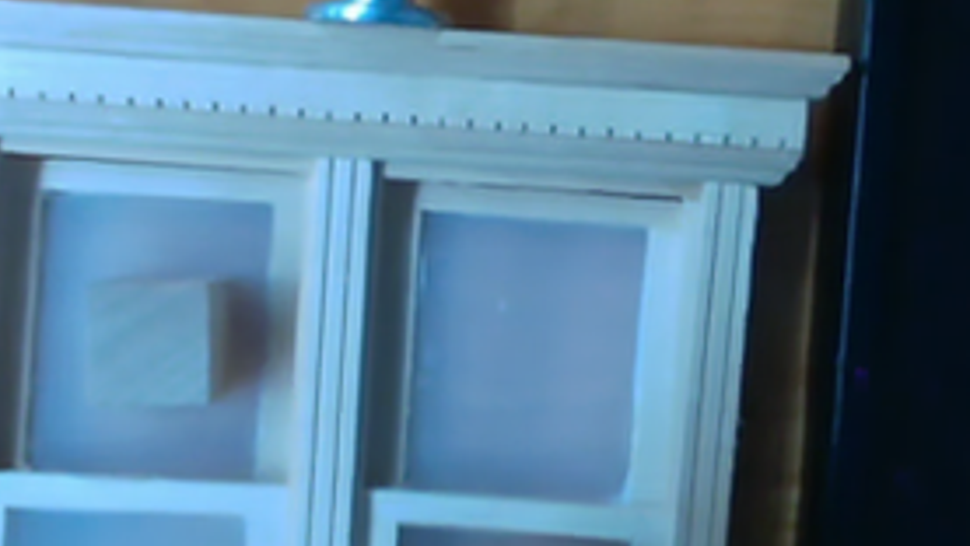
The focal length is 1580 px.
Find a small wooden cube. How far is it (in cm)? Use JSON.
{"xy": [155, 316], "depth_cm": 25.5}
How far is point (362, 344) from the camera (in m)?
0.267
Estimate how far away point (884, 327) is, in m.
0.266
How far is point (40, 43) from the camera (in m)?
0.254
